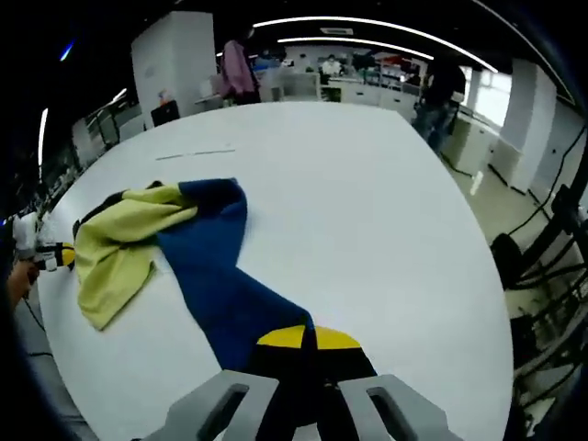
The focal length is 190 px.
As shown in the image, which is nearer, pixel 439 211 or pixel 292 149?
pixel 439 211

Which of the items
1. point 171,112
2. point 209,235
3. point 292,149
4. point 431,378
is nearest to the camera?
point 431,378

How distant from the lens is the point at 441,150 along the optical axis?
1600 millimetres

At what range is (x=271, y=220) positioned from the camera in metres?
0.218

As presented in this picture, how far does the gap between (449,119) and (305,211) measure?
2150mm

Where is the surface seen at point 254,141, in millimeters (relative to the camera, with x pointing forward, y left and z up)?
(378, 109, 204)

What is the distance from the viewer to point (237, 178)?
284 mm

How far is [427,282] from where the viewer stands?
15.7 cm

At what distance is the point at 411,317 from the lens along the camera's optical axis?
13.8 centimetres

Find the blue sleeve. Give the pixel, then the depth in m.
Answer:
[216, 276], 0.153 m

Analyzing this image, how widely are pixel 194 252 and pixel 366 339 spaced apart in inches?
7.10

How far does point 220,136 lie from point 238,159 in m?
0.188

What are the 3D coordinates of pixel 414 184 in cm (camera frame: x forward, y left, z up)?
(25.7, -16.9, 7.9)

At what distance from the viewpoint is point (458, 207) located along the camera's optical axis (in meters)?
0.223

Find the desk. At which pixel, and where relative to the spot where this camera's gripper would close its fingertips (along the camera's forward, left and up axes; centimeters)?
(367, 202), offset (10.4, -6.8, 9.7)

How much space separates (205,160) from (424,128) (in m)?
2.049

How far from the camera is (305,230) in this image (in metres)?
0.207

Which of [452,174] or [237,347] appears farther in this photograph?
[452,174]

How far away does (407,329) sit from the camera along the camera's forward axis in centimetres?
13.2
